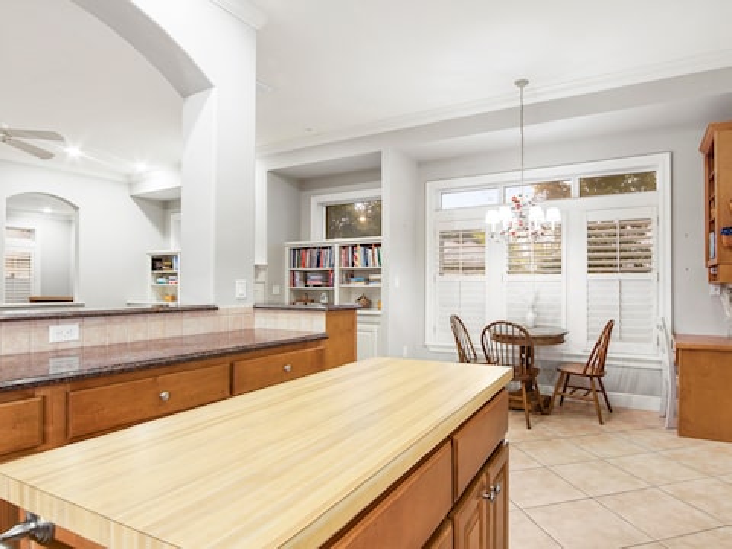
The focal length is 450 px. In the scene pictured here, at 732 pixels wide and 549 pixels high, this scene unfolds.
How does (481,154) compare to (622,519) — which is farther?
(481,154)

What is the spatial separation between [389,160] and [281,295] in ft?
7.49

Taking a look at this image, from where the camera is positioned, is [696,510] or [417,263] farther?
[417,263]

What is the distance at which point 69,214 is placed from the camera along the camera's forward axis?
9.48 meters

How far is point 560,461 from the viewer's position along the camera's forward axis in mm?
2868

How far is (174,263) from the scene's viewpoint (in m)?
7.36

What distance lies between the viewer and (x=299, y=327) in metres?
2.74

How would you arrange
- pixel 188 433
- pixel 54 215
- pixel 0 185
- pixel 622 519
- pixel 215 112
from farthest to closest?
pixel 54 215 → pixel 0 185 → pixel 215 112 → pixel 622 519 → pixel 188 433

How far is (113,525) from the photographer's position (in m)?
0.53

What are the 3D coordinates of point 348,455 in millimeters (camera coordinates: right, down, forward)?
(-26, 290, 724)

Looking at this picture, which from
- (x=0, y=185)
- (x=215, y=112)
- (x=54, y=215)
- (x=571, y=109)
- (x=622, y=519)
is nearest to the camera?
(x=622, y=519)

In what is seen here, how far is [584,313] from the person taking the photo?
425 centimetres

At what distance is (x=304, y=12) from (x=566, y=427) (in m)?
3.62

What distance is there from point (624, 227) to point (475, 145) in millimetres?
1684

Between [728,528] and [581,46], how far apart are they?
315 cm

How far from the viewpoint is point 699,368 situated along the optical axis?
10.3 ft

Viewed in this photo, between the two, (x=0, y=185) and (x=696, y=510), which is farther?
(x=0, y=185)

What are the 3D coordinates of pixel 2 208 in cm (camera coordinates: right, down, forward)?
(-467, -86, 622)

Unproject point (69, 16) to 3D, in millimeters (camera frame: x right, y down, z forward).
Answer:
(-1908, -1676, 3082)

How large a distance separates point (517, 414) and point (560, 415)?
0.37 meters

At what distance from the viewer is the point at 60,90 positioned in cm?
431

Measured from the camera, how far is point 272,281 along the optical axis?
579cm

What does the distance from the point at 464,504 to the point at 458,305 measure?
4.08 meters
